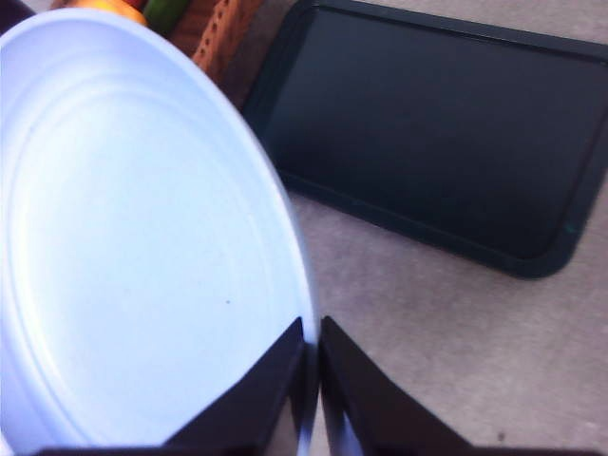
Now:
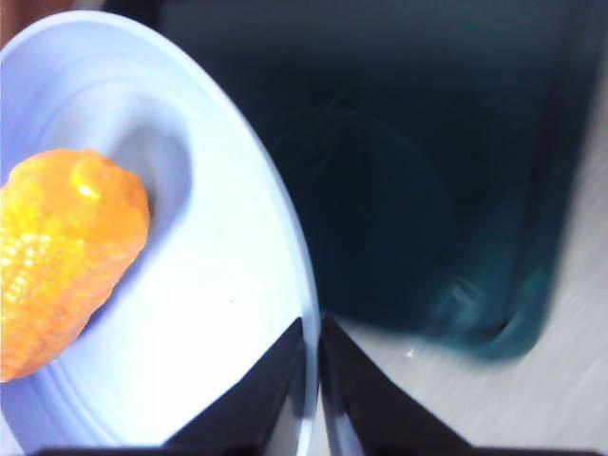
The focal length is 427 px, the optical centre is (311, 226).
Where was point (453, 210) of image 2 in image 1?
[522, 182]
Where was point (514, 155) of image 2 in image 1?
[568, 156]
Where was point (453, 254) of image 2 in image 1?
[516, 209]
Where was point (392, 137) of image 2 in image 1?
[492, 130]
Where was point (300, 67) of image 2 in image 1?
[437, 75]
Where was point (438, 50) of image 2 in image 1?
[533, 88]
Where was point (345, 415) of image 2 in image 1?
on the gripper
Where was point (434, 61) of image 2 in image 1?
[530, 93]
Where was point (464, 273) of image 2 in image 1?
[520, 222]
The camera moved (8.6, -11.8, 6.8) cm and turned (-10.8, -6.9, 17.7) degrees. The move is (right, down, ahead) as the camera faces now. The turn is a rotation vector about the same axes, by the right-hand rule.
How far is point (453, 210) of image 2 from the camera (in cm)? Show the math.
In image 1: (522, 182)
Lens distortion: small
Corrected for the turn = (522, 182) rotated by (10.8, 6.9, -17.7) degrees = (563, 13)
Parallax in y = 13 - 210 = -197 px
Pixels from centre = 13 - 226 = -213 px
Depth = (focal length * move down - pixels from centre * move ahead) / parallax = (427 * (-11.8) - (-213) * 6.8) / (-197) = (-5038.6 - (-1448.4)) / (-197) = -3590.2 / (-197) = 18.2 cm
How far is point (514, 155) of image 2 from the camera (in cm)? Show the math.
In image 1: (568, 156)
Lens distortion: small
Corrected for the turn = (568, 156) rotated by (10.8, 6.9, -17.7) degrees = (612, -37)
Parallax in y = -37 - 155 = -192 px
Pixels from centre = -37 - 226 = -263 px
Depth = (focal length * move down - pixels from centre * move ahead) / parallax = (427 * (-11.8) - (-263) * 6.8) / (-192) = (-5038.6 - (-1788.4)) / (-192) = -3250.2 / (-192) = 16.9 cm
